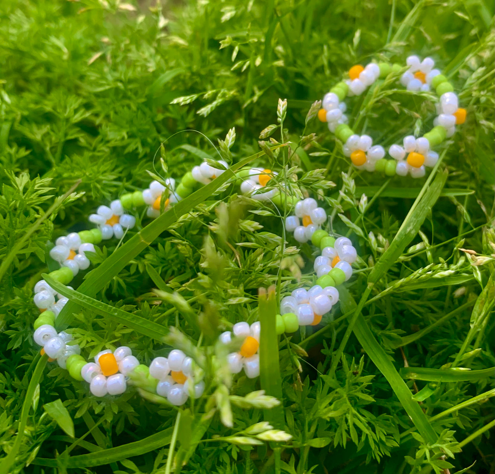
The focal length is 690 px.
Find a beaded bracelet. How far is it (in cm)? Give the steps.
Location: (177, 362)
Opposite edges: (33, 337), (348, 241)
Span in the image = sqrt((348 - 33)**2 + (337 - 241)**2) = 329 px
Physical span ~ 6.5 cm
Depth = focal length * physical span / span in the image = 690 * 6.5 / 329 = 13.6 cm
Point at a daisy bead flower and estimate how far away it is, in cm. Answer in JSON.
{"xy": [175, 377], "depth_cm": 12.9}
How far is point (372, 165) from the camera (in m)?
0.163
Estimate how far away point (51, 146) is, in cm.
17.3
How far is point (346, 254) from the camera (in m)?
0.142
